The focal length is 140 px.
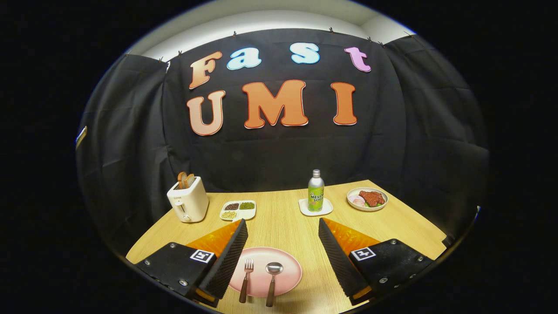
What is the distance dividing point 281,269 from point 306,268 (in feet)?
0.225

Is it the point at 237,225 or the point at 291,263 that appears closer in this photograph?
the point at 237,225

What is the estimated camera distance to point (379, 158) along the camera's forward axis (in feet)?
2.721

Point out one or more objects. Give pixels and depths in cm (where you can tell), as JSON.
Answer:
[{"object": "soda bottle", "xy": [316, 190], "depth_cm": 52.6}, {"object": "pink plate", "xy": [287, 272]}, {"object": "wooden table", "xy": [279, 213], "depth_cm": 58.4}, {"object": "fork", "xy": [247, 270]}]

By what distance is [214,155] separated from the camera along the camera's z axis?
2.806 ft

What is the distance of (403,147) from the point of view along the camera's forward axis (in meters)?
0.781

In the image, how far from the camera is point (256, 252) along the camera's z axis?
0.340 m

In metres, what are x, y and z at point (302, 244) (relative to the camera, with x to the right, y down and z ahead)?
(0.065, 0.304, 0.388)

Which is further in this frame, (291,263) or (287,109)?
(287,109)

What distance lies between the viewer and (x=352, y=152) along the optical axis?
0.831m

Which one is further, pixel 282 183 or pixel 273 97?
pixel 282 183

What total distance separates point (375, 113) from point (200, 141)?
1173mm

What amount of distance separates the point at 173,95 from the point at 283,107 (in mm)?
834

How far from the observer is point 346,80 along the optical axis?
0.678m

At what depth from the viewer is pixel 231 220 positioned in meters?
0.530

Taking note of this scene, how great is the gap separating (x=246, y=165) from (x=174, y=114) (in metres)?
0.707

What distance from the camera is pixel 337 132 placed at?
0.793 metres

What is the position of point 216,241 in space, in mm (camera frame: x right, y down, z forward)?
(-54, 74, 90)
